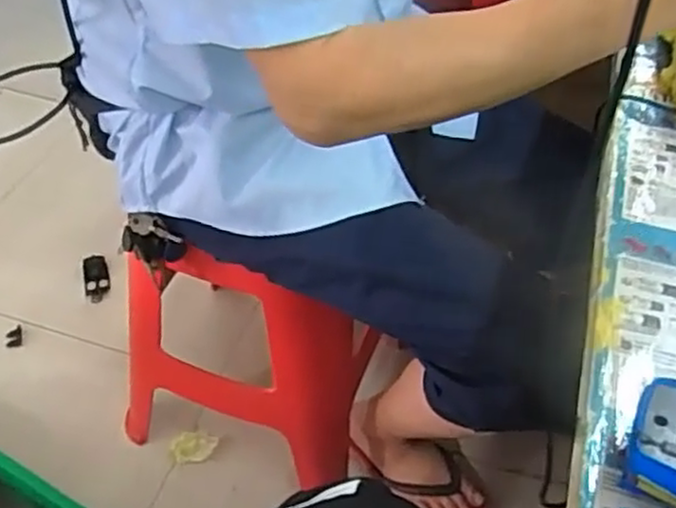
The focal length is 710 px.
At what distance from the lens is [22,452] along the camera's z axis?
3.580ft

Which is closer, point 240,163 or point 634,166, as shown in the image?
point 634,166

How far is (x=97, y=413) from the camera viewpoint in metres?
1.139

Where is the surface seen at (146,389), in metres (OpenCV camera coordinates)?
(-0.274, 0.194, 1.014)

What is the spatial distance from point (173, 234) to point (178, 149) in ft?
0.332

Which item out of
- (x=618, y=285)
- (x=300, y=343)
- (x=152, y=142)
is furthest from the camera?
(x=300, y=343)

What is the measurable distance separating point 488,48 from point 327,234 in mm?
250

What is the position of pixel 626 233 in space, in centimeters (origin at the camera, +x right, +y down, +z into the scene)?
(17.5, -1.3, 42.6)

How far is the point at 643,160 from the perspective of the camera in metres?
0.475

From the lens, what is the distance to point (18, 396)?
1162mm

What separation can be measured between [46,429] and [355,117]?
88.0 centimetres

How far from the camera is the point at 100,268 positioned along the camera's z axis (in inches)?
52.32

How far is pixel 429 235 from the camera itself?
0.663m

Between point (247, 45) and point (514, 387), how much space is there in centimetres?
38.9

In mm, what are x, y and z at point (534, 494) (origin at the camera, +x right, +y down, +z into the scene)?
(290, 355, 1041)

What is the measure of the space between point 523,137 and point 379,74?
0.402 metres

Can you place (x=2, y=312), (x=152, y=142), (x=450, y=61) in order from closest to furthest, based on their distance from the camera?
(x=450, y=61) < (x=152, y=142) < (x=2, y=312)

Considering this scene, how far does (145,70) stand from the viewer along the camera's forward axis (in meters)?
0.603

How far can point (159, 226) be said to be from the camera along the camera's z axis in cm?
72.6

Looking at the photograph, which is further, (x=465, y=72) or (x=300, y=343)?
(x=300, y=343)

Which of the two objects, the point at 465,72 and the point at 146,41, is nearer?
the point at 465,72

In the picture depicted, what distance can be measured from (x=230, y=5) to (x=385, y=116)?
4.79 inches

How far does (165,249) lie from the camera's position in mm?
755
